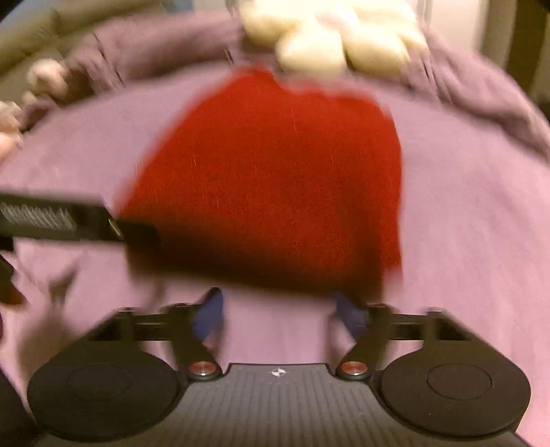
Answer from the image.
the spot at pixel column 78, row 141 depth (from camera): 41 cm
the spot at pixel column 101, row 180 depth (from camera): 30 cm
the spot at pixel column 181, row 54 depth (from camera): 59 cm
the spot at pixel column 365, row 80 depth (from camera): 51 cm
the spot at pixel column 197, row 55 depth (from camera): 61 cm
the spot at pixel column 211, row 141 depth (from camera): 17 cm
Euclidean distance the spot at pixel column 101, row 180 to the spot at pixel column 71, row 261: 15 cm
true distance the spot at pixel column 197, row 55 to the spot at pixel column 181, row 54: 5 cm
